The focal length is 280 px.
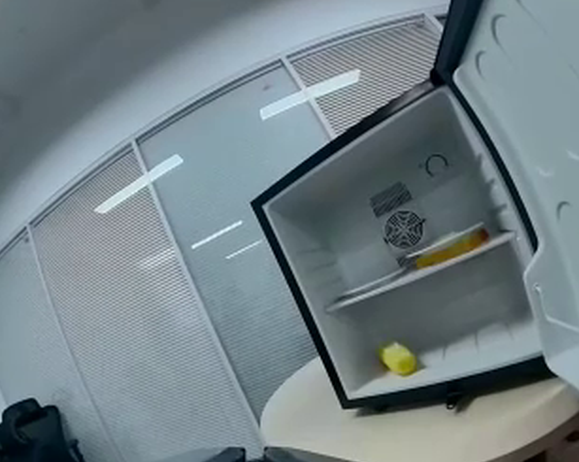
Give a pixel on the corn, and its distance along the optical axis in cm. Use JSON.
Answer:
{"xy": [397, 359], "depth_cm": 46.0}

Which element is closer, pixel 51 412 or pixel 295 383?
pixel 295 383

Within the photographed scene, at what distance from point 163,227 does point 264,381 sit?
110.0cm

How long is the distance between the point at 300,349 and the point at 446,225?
3.662ft

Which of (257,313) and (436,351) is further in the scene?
(257,313)

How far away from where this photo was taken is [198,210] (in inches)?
64.36

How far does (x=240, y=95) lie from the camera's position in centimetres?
177.1

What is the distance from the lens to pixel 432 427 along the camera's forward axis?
346mm

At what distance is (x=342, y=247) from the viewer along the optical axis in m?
0.68

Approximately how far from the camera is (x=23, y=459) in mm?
773

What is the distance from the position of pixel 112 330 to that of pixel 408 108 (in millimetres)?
1908

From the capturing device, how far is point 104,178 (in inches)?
69.35

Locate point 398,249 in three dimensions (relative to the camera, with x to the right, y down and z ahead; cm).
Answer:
(23.8, 3.4, 61.6)

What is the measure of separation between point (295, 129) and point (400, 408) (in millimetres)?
1551

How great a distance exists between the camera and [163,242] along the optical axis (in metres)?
1.62

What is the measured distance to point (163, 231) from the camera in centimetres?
163.6

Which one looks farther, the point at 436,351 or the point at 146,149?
the point at 146,149

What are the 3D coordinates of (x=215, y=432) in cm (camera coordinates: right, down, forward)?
(-42.4, 118.5, 136.3)
